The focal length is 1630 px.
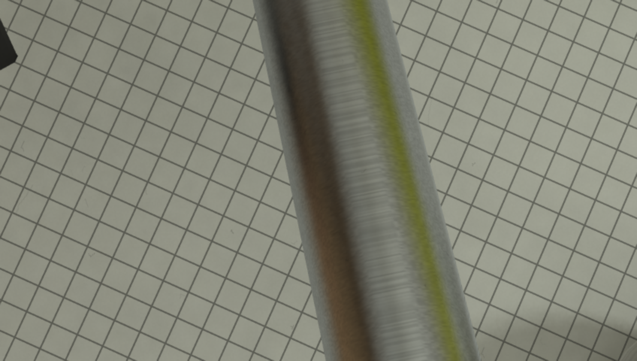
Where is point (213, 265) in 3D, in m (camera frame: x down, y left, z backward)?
(0.034, 0.041, -0.642)

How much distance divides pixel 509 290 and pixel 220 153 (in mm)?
127

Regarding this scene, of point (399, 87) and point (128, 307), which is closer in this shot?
point (399, 87)

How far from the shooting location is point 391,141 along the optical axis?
451 mm

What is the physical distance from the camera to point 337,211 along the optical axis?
1.444ft

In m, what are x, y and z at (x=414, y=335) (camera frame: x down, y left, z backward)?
(0.039, -0.024, -0.416)

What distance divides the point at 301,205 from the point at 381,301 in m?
0.045

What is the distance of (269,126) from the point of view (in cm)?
64.8

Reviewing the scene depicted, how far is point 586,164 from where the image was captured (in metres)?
0.646

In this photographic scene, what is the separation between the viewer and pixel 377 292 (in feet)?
1.389

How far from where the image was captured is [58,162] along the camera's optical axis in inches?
25.46

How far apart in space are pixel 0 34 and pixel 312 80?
0.386 feet

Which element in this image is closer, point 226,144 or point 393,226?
point 393,226

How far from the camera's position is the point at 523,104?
0.649 m

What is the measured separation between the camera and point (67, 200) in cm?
64.5

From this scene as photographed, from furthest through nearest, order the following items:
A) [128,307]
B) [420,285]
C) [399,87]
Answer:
1. [128,307]
2. [399,87]
3. [420,285]

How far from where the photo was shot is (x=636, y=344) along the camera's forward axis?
59.8 cm

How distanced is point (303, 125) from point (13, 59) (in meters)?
0.124

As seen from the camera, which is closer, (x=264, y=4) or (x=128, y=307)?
(x=264, y=4)

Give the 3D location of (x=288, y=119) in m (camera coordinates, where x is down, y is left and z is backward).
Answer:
(-0.017, 0.009, -0.467)

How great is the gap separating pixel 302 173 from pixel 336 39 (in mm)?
42

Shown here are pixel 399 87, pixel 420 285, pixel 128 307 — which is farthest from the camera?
pixel 128 307
